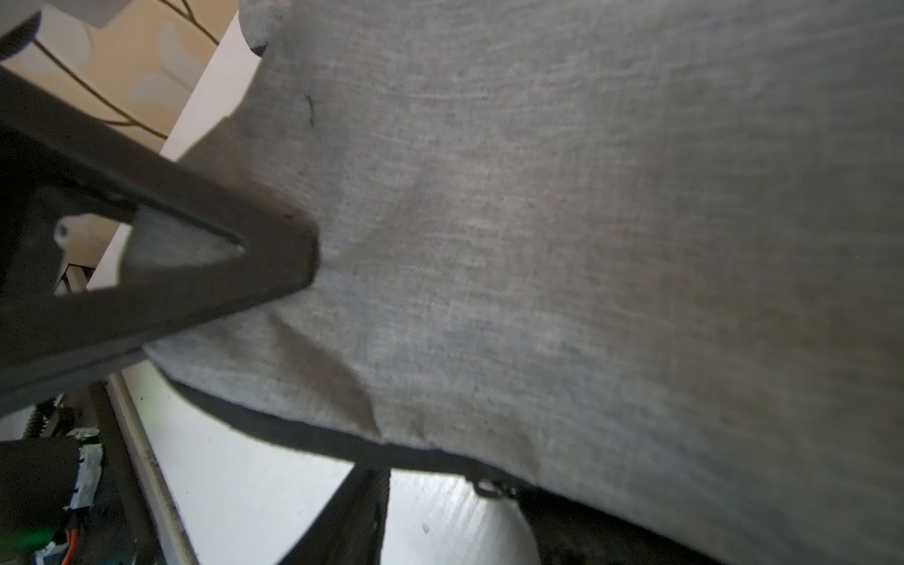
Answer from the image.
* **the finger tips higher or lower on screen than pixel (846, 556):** higher
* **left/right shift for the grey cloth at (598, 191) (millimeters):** right 32
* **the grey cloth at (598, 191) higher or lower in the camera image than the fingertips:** higher
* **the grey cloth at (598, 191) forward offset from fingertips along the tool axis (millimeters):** 10
